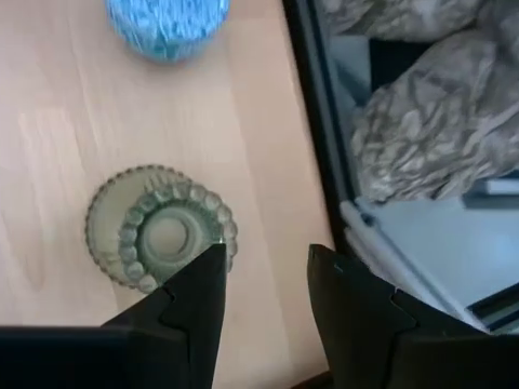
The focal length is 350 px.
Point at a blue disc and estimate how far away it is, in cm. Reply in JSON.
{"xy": [169, 25], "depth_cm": 17.1}
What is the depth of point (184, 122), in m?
0.208
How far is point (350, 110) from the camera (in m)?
0.244
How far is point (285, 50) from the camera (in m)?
0.233
